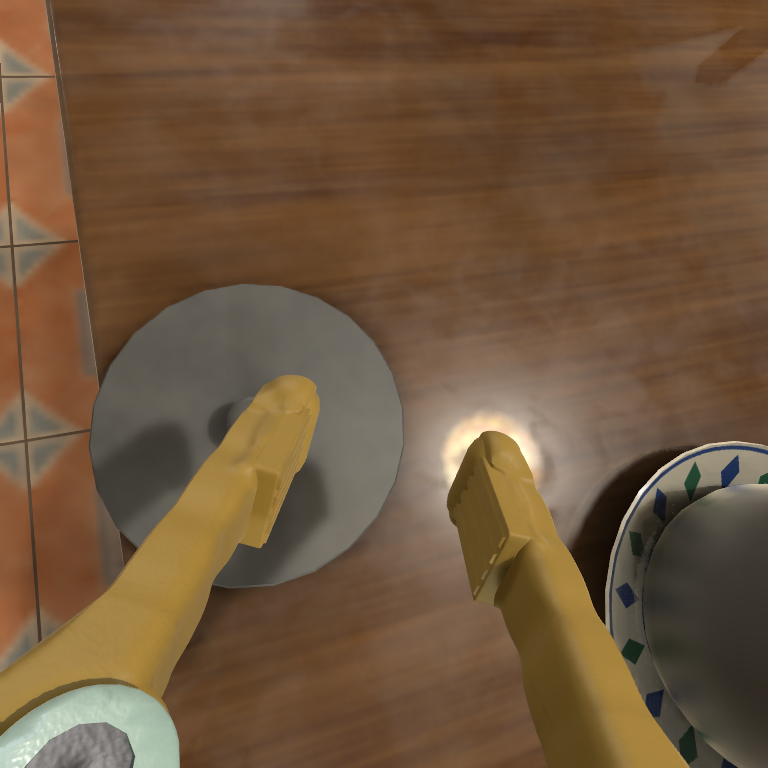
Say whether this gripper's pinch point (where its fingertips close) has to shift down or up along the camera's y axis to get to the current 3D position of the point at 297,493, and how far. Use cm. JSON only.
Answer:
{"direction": "down", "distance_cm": 3.0}

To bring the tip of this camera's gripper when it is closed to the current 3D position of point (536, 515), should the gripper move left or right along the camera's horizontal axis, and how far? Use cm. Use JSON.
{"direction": "right", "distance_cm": 3.6}

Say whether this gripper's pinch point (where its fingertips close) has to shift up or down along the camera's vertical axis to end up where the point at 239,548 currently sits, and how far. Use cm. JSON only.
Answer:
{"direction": "down", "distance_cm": 5.2}

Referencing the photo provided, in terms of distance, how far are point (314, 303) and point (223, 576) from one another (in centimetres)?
13.0

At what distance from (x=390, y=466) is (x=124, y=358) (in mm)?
130

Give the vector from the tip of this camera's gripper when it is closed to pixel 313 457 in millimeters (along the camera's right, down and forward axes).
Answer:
(-33, 15, 80)

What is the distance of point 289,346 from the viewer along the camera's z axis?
22.2cm

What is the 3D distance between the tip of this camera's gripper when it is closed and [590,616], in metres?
0.066

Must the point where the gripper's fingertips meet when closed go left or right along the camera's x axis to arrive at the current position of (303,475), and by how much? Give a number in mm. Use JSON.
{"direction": "left", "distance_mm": 37}

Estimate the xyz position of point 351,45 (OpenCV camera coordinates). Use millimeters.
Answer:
(-20, -206, 282)

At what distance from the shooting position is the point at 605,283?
0.283 metres

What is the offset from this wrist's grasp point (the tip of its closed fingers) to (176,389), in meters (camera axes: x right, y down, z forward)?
(-0.094, -0.017, 0.074)

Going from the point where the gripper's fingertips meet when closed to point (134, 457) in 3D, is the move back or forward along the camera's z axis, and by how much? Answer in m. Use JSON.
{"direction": "forward", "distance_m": 0.065}

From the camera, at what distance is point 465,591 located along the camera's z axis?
0.229 m

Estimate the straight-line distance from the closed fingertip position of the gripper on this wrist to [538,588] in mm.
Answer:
56

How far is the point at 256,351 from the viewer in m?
0.219

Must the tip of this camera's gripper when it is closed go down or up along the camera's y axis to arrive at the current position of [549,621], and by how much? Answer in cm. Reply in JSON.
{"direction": "down", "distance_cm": 2.5}

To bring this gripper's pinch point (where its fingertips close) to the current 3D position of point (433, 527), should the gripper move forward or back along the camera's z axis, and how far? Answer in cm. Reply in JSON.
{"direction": "forward", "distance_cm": 9.8}

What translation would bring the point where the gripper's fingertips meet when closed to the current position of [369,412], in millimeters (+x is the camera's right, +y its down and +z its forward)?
(-8, -5, 89)

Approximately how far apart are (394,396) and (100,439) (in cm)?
13.1
